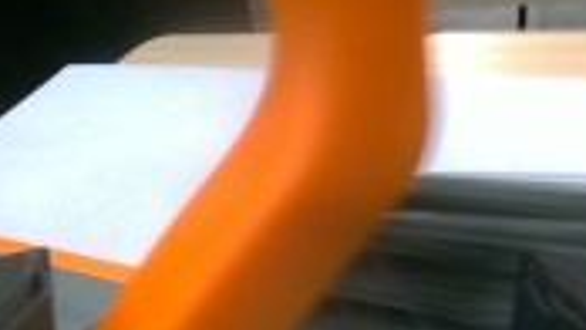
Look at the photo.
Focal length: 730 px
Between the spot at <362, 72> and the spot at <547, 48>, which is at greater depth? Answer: The spot at <547, 48>, it's more distant.
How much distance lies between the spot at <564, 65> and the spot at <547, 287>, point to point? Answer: 38 centimeters or so.
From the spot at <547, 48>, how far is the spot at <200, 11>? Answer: Roughly 87 centimeters.
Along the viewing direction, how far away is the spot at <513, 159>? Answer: Roughly 35 centimeters.
